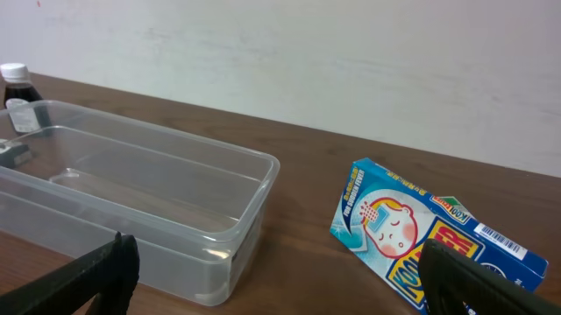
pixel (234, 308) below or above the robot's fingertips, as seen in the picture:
below
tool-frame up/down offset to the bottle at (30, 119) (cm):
down 2.6
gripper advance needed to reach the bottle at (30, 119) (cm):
24.2
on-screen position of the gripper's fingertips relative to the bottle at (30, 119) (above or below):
below
